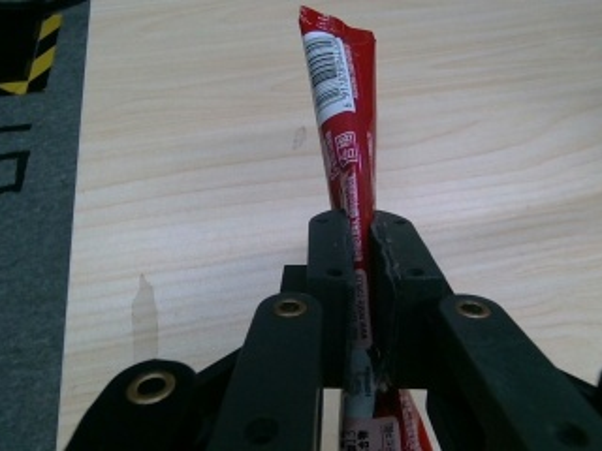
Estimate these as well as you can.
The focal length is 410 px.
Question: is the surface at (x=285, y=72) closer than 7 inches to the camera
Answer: no

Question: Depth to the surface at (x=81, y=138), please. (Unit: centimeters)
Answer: The depth is 21.6 centimeters.

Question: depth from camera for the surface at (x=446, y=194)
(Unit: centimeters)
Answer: Roughly 19.9 centimeters from the viewpoint.

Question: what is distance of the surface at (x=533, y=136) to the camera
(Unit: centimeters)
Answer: Around 21.8 centimeters.

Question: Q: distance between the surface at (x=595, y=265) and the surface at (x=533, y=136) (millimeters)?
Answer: Looks like 79 millimeters.

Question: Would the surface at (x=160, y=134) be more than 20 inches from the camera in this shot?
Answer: no

